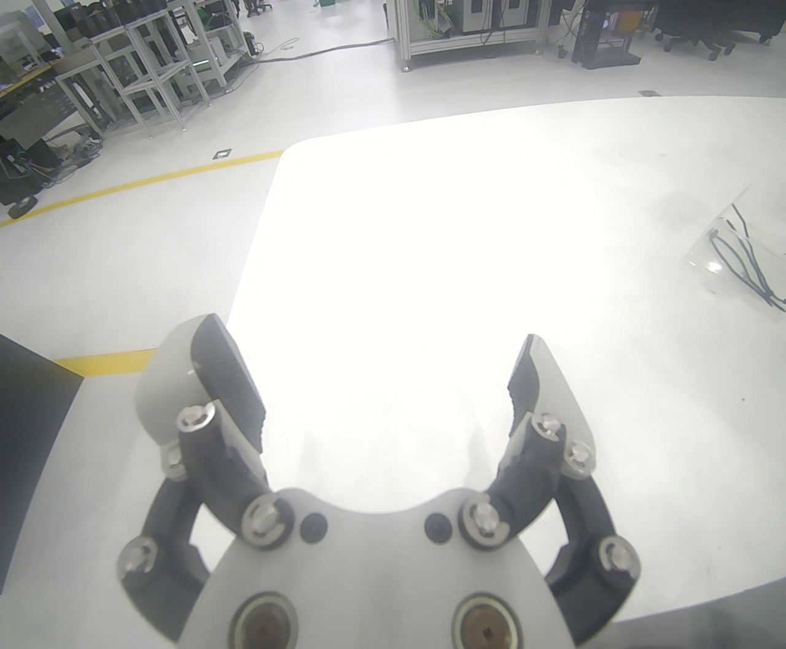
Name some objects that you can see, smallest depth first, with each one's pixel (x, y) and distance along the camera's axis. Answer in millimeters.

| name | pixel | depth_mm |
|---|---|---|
| metal frame cart | [157, 78] | 2198 |
| metal frame cart | [82, 69] | 2288 |
| metal frame workbench | [408, 48] | 2416 |

